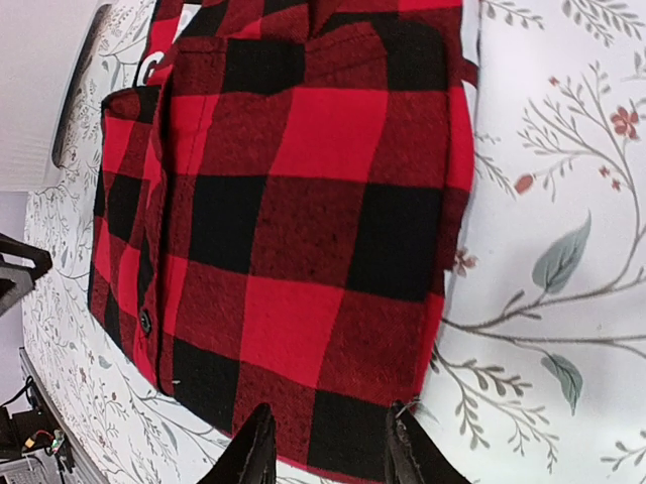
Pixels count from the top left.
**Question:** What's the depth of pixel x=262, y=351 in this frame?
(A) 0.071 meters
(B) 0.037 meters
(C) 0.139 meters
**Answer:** C

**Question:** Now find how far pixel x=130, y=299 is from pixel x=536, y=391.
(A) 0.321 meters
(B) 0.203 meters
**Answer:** B

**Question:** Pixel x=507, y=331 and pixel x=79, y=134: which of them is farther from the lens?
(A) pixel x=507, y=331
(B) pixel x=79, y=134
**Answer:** B

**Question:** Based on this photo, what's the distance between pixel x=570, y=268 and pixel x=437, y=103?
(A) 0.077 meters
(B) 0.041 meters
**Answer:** A

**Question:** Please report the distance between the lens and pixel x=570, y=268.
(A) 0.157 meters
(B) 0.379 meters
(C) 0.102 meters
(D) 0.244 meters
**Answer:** C

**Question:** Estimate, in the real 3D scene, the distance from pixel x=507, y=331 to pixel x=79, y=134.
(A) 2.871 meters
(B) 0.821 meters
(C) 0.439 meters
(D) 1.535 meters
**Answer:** C

